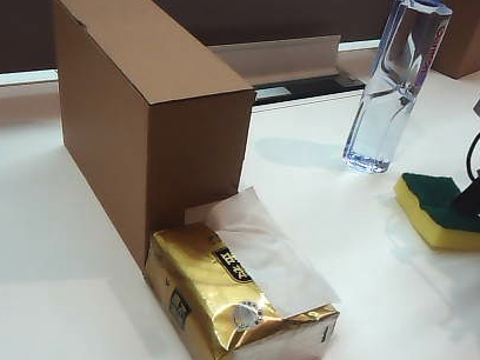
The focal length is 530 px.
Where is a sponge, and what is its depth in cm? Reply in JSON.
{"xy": [425, 197], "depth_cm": 59.7}
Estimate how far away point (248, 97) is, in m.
0.415
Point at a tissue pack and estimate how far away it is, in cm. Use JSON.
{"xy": [242, 344], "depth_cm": 36.5}
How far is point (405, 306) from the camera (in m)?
0.497
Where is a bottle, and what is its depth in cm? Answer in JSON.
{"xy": [418, 22], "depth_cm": 56.9}
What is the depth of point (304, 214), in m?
0.588
